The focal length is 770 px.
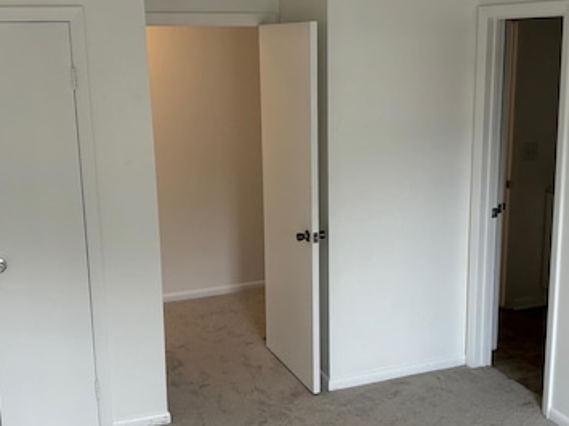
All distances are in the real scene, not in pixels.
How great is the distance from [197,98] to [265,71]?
1.24m

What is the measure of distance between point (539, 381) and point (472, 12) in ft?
6.73

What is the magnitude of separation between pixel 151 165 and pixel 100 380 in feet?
3.51

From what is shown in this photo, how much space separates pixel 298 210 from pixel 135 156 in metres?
0.95

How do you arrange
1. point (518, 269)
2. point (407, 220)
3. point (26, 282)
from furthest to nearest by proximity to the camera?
point (518, 269) > point (407, 220) > point (26, 282)

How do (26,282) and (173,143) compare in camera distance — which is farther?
(173,143)

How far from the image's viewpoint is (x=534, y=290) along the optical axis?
17.8ft

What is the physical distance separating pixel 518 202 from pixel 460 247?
114cm

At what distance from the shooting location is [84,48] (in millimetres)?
3398

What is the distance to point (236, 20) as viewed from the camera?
433 centimetres

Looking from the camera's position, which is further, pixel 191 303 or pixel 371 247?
pixel 191 303

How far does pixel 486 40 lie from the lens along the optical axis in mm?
3974

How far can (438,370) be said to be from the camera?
4.40m

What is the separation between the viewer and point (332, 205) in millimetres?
3971

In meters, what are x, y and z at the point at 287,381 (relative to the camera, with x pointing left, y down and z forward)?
(-0.02, 0.95, 4.31)

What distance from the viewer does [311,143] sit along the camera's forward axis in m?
3.82

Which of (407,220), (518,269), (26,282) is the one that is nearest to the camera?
(26,282)

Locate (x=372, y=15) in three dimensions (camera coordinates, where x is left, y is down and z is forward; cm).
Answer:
(-44, -99, 383)

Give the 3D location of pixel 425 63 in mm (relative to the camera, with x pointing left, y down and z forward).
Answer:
(-739, -784, 3990)

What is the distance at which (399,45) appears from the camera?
12.9 ft

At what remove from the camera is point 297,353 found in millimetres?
4339

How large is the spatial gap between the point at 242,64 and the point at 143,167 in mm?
2170

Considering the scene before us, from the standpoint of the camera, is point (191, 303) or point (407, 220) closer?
point (407, 220)
